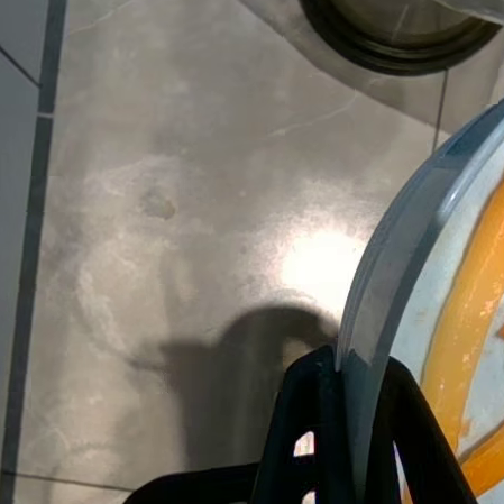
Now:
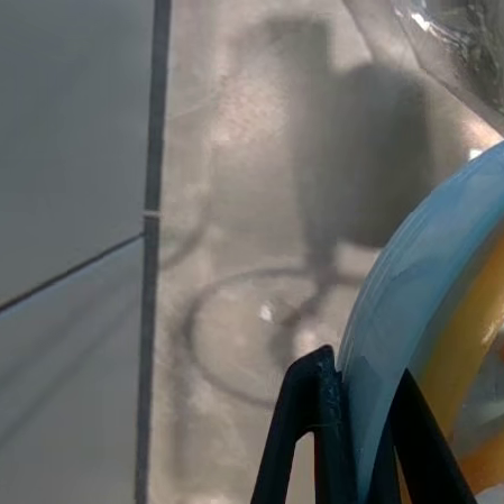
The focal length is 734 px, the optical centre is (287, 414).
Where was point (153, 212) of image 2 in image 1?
[46, 114]
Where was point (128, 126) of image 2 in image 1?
out of view
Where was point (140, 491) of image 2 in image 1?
[17, 390]
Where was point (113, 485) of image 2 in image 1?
out of view
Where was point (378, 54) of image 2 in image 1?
out of view
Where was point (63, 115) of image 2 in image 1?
out of view
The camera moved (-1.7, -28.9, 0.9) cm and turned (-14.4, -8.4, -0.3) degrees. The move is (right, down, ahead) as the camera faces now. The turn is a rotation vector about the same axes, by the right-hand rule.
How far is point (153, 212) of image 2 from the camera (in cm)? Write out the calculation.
Same point in image 1: (46, 114)
Lens distortion: small
Corrected for the turn = (46, 114) rotated by (14.4, 8.4, 0.3) degrees = (137, -115)
Shift in y = -115 - 212 = -327 px
Pixels from centre = -115 - 414 = -529 px
Depth = (focal length × move down - pixels from centre × move ahead) / shift = (734 × (-28.9) - (-529) × 0.9) / (-327) = (-21212.6 - (-476.1)) / (-327) = -20736.5 / (-327) = 63.4 cm
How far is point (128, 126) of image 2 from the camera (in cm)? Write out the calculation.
Same point in image 1: out of view, so can't triangulate
Depth ≈ 46.4 cm
